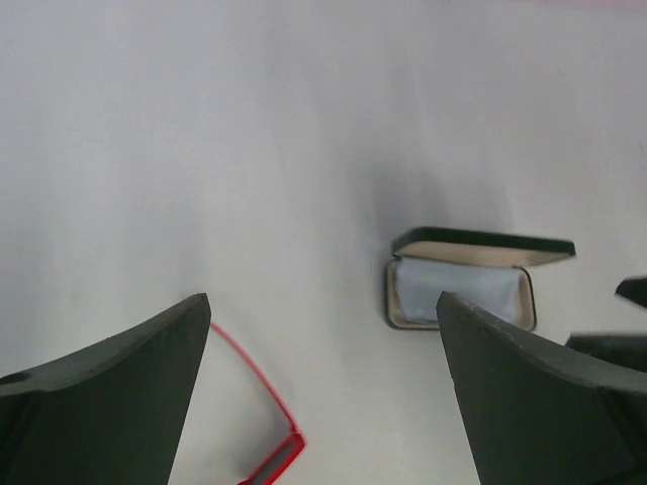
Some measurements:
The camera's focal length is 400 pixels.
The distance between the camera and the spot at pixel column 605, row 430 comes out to 6 cm.
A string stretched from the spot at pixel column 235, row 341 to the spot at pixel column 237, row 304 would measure 3 cm.
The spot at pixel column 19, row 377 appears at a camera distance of 7 cm.
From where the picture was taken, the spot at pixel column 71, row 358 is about 9 cm away.
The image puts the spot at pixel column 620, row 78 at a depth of 57 cm.
